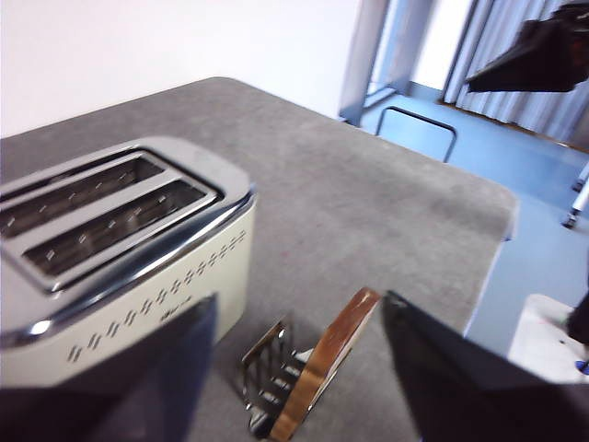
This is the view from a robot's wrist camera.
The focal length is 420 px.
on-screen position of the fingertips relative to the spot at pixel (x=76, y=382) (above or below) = Above.
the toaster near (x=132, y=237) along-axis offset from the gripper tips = 6.4 inches.
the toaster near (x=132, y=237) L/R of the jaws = Left.
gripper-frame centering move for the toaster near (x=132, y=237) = Left 4.8 inches, down 1.7 inches.
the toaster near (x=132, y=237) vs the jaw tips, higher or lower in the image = Higher.
